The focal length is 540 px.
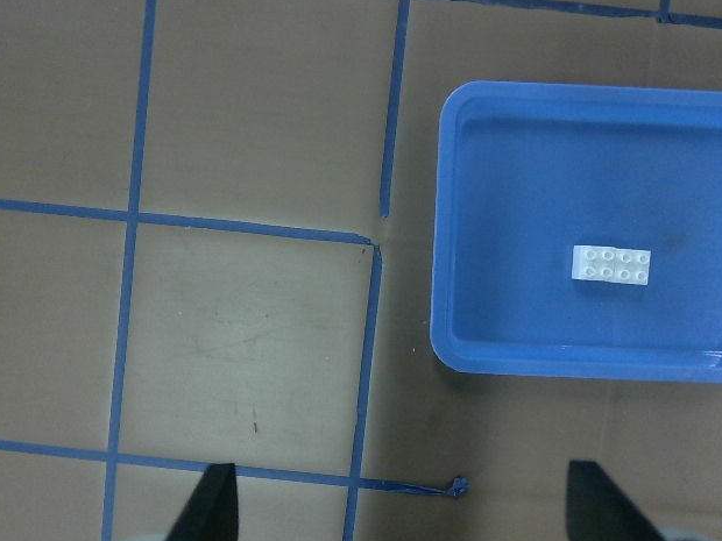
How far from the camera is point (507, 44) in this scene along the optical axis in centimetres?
51.7

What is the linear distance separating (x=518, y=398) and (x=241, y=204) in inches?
13.04

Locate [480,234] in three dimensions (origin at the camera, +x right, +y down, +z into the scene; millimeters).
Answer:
(115, -35, 523)

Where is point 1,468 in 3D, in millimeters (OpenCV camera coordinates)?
(-360, 198, 538)

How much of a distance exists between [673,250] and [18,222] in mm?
639

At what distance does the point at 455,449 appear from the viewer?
20.95 inches

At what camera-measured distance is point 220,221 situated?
52.7cm

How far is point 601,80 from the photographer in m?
0.517

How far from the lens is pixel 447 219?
0.493m

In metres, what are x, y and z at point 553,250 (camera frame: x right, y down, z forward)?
(0.187, -0.019, 0.523)

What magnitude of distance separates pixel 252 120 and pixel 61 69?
7.52 inches

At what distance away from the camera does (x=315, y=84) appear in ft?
1.708

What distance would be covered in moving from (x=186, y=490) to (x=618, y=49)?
23.71 inches

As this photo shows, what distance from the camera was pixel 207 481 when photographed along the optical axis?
0.132m

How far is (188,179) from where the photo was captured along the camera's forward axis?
525 mm

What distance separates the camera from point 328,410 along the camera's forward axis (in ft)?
1.747

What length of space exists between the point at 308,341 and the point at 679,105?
40.7cm

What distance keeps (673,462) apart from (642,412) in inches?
2.36
